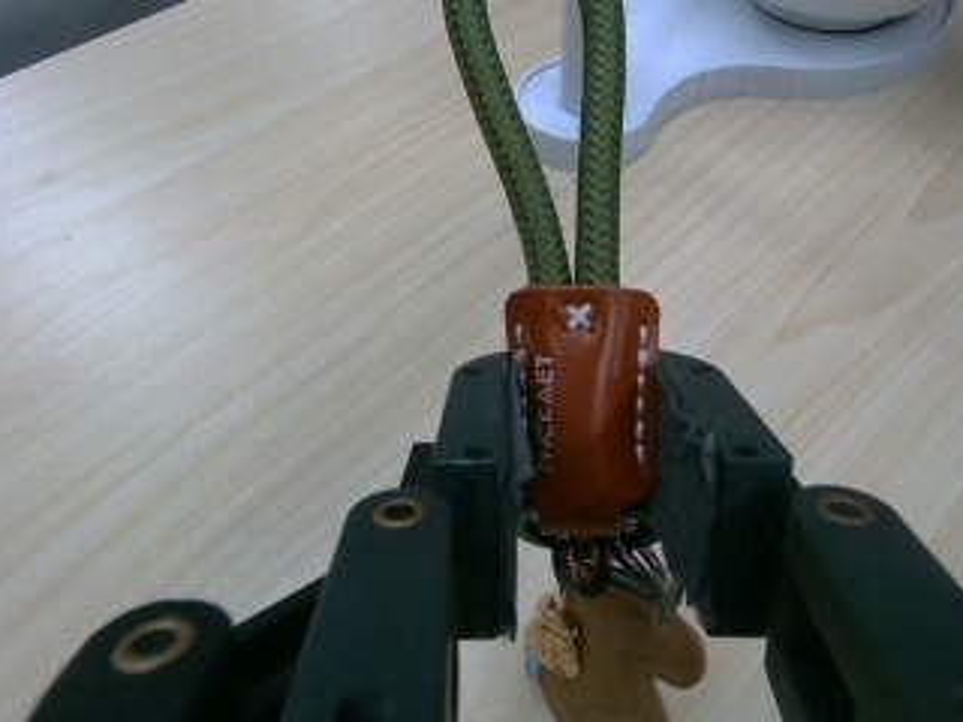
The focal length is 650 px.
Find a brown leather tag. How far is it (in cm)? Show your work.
Position in the image: (579, 326)
Opposite edges: (582, 287), (582, 533)
Span in the image = 533 - 287 = 246 px
Actual span ≈ 3.3 cm
Distance from the camera = focal length × actual span / span in the image = 650 × 3.3 / 246 = 8.7 cm
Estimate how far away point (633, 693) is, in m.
0.094
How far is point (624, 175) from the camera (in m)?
0.258
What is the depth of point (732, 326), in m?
0.219
